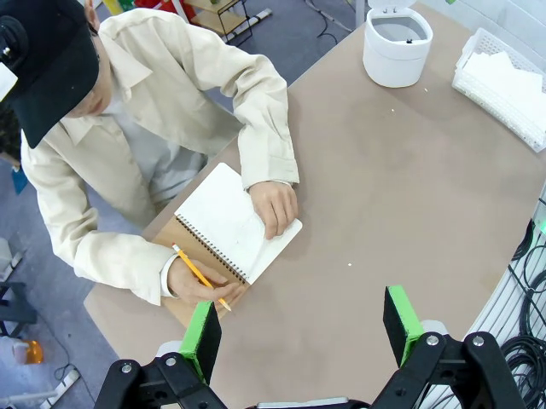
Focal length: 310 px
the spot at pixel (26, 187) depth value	175.5 cm
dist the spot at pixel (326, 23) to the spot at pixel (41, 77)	211.0 cm
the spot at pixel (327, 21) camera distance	187.7 cm
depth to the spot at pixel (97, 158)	51.8 cm
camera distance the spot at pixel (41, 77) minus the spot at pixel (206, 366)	10.6 cm
